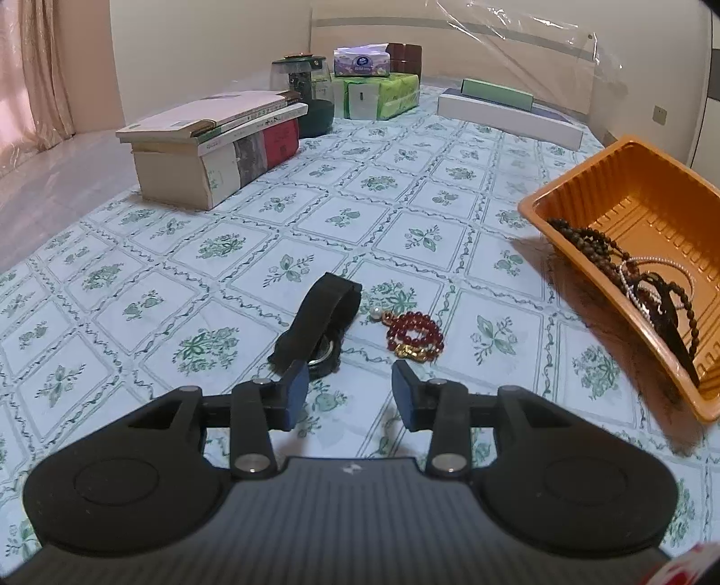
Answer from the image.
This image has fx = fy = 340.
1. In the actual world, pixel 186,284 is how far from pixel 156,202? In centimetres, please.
My estimate is 21.1 centimetres.
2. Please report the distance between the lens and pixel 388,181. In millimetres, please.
Somewhere near 406 millimetres.
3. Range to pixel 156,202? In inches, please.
Maybe 15.2 inches.
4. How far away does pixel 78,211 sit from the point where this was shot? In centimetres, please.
Around 38.7 centimetres.
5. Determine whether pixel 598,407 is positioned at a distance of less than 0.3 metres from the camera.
yes
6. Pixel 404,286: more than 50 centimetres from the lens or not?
no
